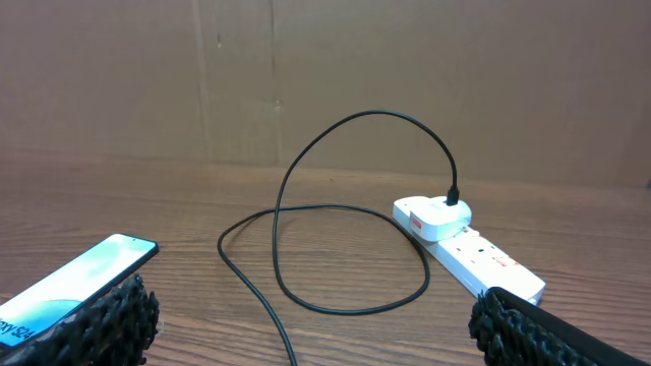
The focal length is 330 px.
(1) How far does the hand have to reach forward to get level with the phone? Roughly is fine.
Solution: About 8 in.
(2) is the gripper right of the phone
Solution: Yes.
